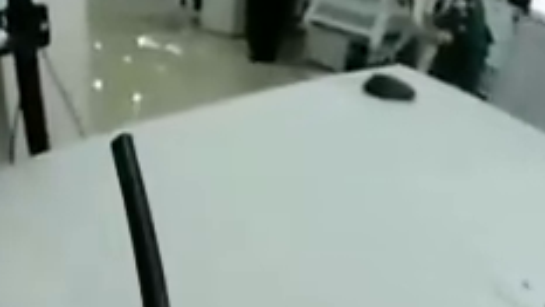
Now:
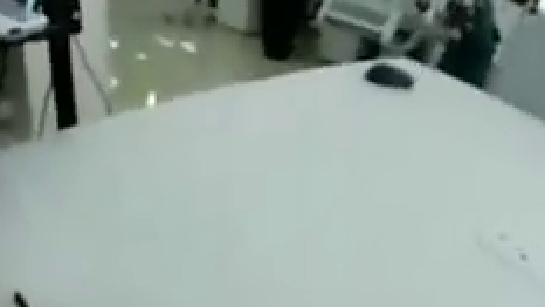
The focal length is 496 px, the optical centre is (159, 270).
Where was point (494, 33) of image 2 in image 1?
[487, 36]
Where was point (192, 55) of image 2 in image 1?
[177, 57]
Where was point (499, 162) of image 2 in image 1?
[509, 185]
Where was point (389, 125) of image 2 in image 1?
[388, 143]
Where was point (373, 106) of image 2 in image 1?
[371, 122]
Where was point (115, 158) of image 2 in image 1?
[86, 191]
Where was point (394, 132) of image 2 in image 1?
[396, 152]
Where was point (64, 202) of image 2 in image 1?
[25, 249]
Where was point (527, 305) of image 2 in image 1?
out of view
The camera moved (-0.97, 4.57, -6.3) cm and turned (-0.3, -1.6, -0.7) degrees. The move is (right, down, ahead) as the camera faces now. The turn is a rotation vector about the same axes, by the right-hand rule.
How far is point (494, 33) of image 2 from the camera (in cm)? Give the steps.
Same point in image 1: (487, 36)
Lens distortion: too large to triangulate
Depth by eye ≈ 184.5 cm
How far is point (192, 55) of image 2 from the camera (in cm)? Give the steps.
Same point in image 1: (177, 57)
Lens distortion: too large to triangulate
Depth by eye ≈ 339.2 cm
